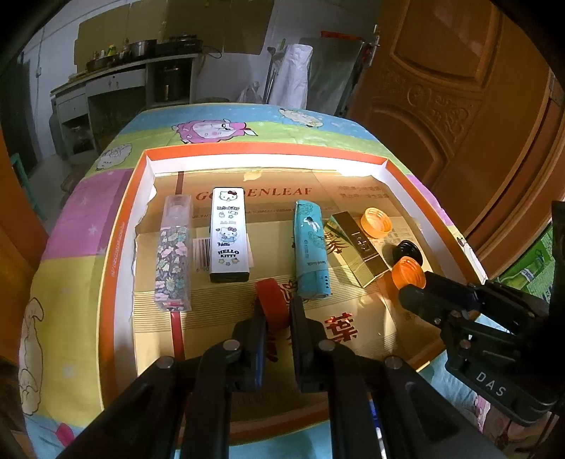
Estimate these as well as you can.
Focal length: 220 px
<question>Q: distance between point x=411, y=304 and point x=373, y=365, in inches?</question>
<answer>approx 3 inches</answer>
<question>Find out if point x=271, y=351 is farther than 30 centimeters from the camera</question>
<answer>No.</answer>
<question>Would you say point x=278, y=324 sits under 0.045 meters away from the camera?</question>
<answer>No.</answer>
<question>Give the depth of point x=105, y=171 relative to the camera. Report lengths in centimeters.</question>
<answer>19 centimeters, roughly.</answer>
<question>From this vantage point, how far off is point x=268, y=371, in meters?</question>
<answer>I'd estimate 0.11 meters.</answer>
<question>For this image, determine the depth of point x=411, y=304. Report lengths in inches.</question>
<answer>About 5 inches from the camera.</answer>
